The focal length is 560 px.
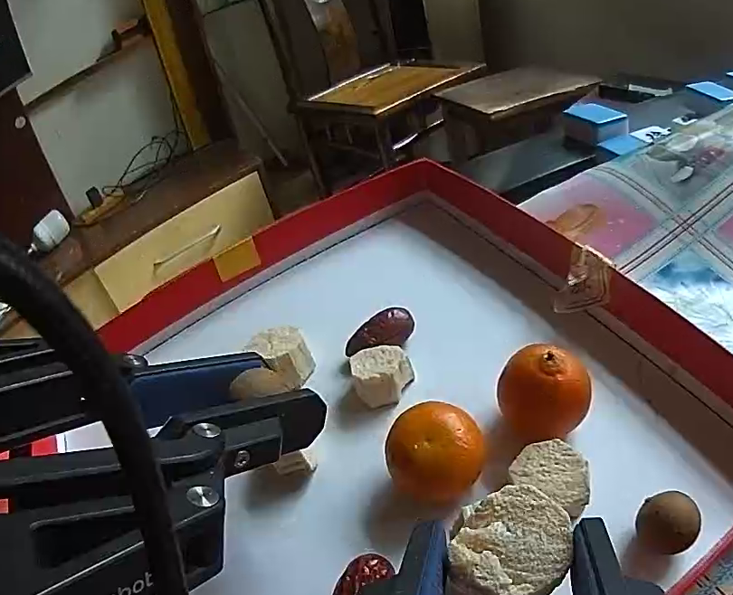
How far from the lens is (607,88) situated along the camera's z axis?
117.4cm

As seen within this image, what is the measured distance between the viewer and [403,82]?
150.7 centimetres

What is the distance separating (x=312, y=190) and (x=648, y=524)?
1.81m

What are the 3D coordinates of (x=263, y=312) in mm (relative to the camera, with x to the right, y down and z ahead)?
(-55, 7, 296)

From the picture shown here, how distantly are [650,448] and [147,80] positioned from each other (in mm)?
2027

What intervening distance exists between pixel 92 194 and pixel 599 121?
191.4cm

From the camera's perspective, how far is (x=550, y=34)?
164.7 cm

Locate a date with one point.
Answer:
[356,585]

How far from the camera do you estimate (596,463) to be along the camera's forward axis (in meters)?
0.18

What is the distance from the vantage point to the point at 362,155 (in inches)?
58.34

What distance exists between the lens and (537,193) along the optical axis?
0.34 metres

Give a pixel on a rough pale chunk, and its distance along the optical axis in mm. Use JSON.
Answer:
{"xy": [510, 558], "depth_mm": 103}

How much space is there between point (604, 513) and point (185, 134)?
2.04m

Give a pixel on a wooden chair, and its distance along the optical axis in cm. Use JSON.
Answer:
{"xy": [349, 53], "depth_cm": 162.6}

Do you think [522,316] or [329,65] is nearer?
[522,316]

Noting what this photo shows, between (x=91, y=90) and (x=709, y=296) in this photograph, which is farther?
(x=91, y=90)

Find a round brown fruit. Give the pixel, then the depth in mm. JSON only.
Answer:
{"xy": [668, 522], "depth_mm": 140}

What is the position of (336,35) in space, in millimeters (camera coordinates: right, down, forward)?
(-129, -794, 1568)

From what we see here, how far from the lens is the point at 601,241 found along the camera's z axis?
0.28 meters

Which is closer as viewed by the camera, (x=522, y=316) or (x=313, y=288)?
(x=522, y=316)

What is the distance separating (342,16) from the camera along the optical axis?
1.56 metres
